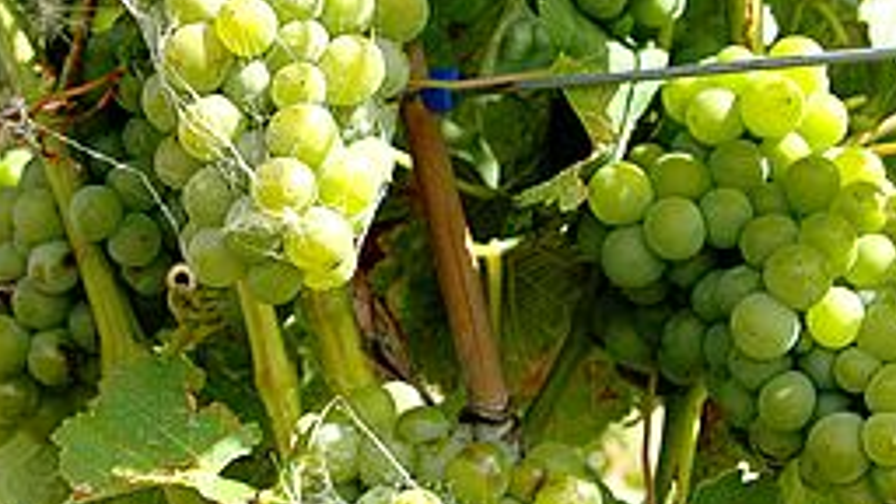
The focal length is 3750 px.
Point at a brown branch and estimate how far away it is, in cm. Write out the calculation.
Position in the image: (456, 260)
Edge pixels: (414, 50), (495, 418)
Span in pixels = sqrt((495 - 414)**2 + (418 - 50)**2) = 377 px
True span ~ 9.6 cm
Depth = focal length * true span / span in pixels = 3750 * 9.6 / 377 = 95.5 cm
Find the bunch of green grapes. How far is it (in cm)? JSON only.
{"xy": [278, 19], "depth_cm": 87.4}
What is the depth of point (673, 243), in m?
0.93
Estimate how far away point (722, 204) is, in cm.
93.7
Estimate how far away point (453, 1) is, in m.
1.00
